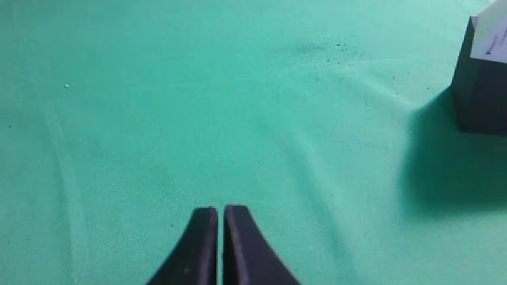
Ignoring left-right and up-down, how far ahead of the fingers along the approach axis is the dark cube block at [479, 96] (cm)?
Roughly 19.1 cm
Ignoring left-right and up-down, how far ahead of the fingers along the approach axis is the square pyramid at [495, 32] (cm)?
Roughly 20.1 cm
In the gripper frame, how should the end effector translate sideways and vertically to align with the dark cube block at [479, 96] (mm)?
Right 175 mm, down 21 mm
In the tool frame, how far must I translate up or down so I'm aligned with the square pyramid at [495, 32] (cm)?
Up 2.1 cm
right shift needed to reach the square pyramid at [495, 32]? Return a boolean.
True
